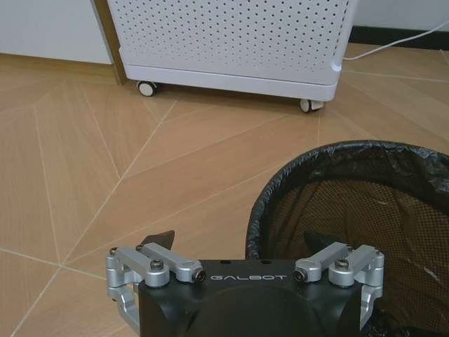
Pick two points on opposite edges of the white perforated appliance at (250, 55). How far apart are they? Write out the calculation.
Actual size ~ 54.4 cm
Opposite edges: (121, 55), (342, 55)
Apparent size = 342 - 121 = 221 px
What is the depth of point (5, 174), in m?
0.61
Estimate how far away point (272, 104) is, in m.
0.76
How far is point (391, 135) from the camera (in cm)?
66.8
